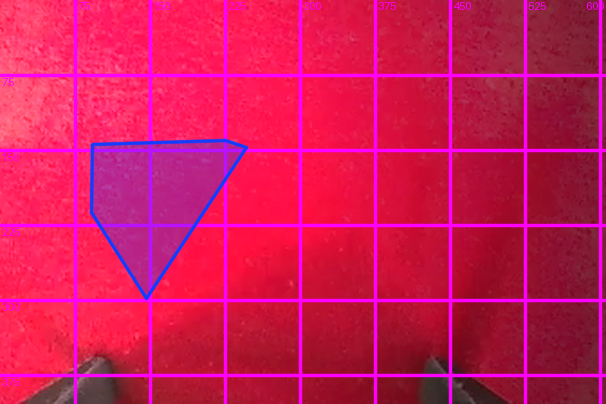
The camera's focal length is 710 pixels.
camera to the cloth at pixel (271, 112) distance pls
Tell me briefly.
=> 13.1 cm or so.
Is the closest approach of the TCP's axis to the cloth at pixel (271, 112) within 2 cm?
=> no
